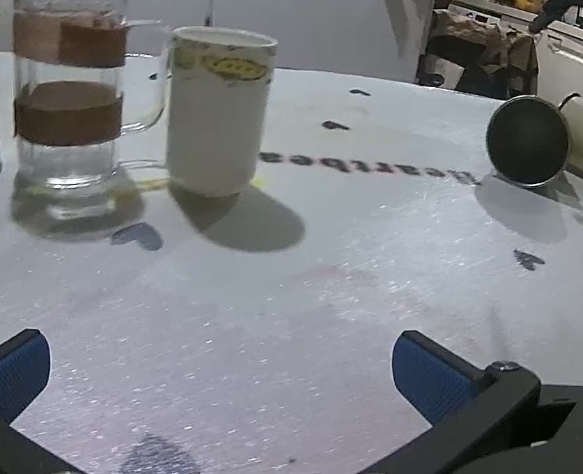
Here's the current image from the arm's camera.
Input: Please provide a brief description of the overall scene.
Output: The photo shows a pale tabletop with speckled markings and a line of dark lettering, seen from just behind a gripper. A clear glass mug with brown bands and a white cup stand towards the left, while another cup is located at the right. Part of the background beyond the table is visible along the upper edge.
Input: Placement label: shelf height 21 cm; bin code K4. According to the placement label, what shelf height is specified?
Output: 21 cm
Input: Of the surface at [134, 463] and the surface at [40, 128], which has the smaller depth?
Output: The surface at [134, 463].
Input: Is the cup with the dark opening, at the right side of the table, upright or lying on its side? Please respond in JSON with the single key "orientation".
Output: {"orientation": "lying on its side"}
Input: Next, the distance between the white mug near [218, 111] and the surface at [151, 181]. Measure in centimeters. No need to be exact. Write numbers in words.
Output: Eight centimetres.
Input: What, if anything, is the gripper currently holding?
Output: The gripper is not holding anything.
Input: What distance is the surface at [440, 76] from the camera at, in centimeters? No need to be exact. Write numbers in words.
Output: One hundred forty-four centimetres.
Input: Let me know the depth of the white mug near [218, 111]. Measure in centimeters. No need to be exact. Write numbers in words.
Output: Thirty centimetres.
